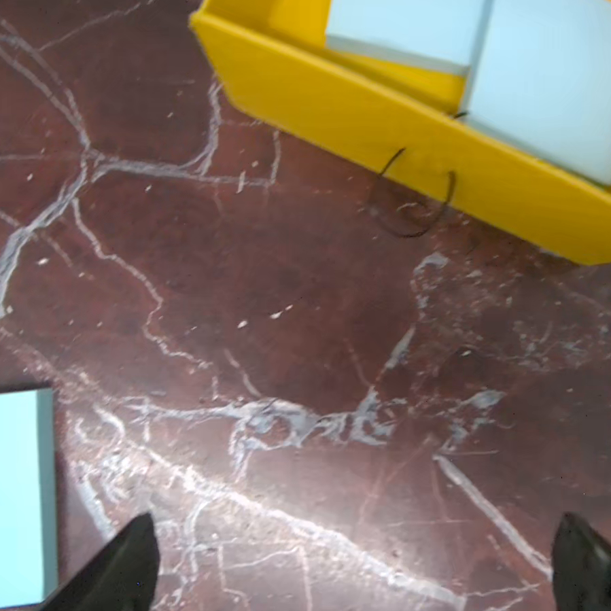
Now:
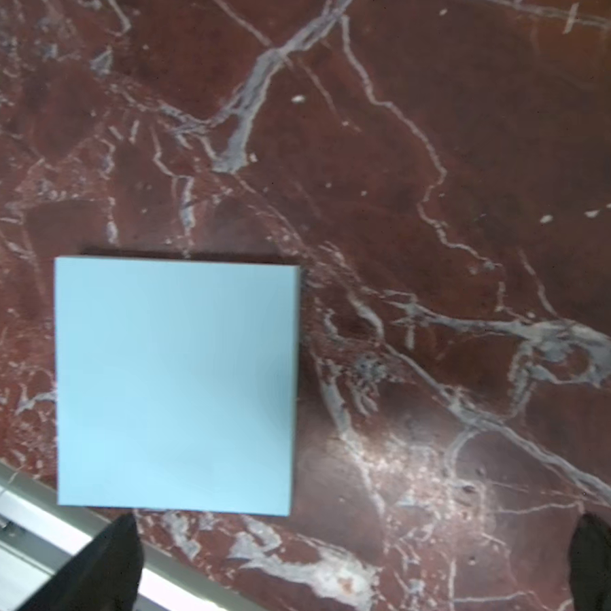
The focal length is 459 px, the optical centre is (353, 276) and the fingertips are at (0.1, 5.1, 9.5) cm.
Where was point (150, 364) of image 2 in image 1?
out of view
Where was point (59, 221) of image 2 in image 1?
out of view
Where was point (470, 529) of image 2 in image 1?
[213, 586]
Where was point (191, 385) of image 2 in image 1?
out of view
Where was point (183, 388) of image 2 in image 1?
out of view
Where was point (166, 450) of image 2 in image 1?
out of view
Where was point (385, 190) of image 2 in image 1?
[116, 320]
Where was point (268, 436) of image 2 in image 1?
[22, 535]
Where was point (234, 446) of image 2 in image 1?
out of view
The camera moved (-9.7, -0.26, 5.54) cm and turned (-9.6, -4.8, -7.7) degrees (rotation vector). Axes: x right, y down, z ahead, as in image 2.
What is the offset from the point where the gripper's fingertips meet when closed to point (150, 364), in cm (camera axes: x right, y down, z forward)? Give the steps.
Match in image 1: out of view, so can't triangulate
Estimated depth ≈ 14.9 cm
Right of the camera ≈ -6.6 cm
Down from the camera ≈ 2.7 cm
From the fingertips = (right, down, depth) - fingertips = (-6.6, 2.7, 14.9) - (0.1, 5.1, 9.5) = (-6.7, -2.4, 5.4) cm
Between the fingers? no
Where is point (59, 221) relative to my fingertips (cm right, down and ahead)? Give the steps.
Match in image 1: out of view, so can't triangulate
Estimated depth ≈ 15.6 cm
Right of the camera = (x - centre x) * depth / focal length = (59 - 353) * 15.6 / 459 = -10.0 cm
Down from the camera = (y - centre y) * depth / focal length = (221 - 276) * 15.6 / 459 = -1.9 cm
From the fingertips = (right, down, depth) - fingertips = (-10.0, -1.9, 15.6) - (0.1, 5.1, 9.5) = (-10.1, -7.0, 6.1) cm
Between the fingers? no
